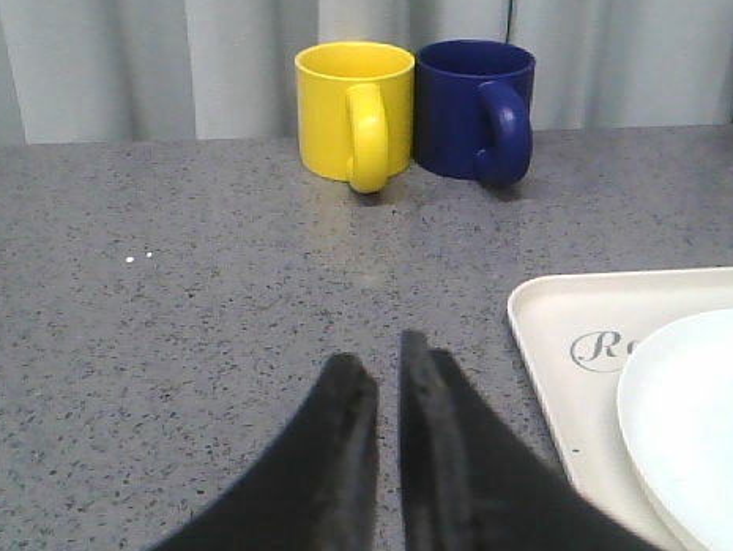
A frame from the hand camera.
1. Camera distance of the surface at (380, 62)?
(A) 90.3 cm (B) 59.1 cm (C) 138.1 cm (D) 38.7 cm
B
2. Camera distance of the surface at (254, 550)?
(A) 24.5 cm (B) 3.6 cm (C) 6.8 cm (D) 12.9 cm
C
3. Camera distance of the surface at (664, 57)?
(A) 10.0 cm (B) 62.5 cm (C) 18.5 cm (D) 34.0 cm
B
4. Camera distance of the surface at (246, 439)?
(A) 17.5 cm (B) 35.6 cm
B
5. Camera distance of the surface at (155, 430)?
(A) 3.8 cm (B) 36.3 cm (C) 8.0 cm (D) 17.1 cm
B
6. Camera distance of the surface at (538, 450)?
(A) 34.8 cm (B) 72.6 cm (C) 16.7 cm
A
